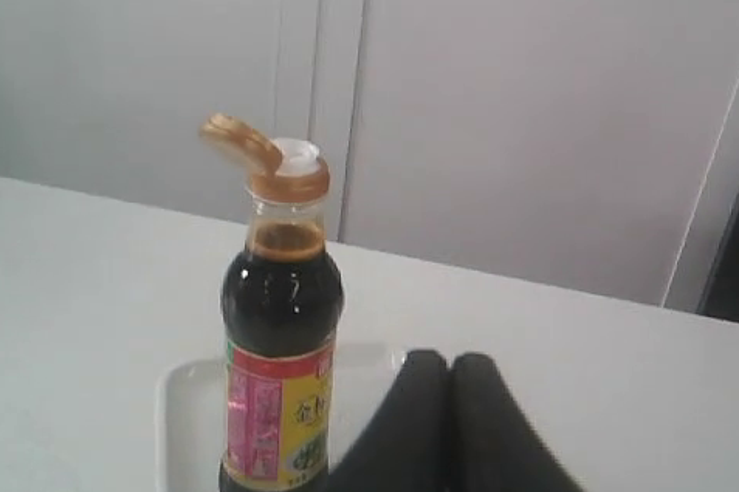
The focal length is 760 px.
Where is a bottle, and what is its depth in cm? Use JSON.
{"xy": [284, 293], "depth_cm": 39.1}
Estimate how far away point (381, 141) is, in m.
1.175
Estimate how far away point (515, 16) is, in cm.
106.1
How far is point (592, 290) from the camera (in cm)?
124.5
